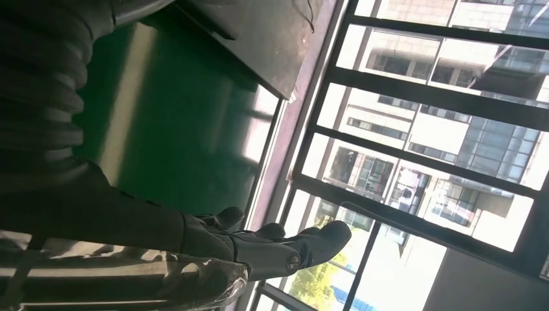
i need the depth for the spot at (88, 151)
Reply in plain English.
From the lens, the spot at (88, 151) is about 334 mm away.
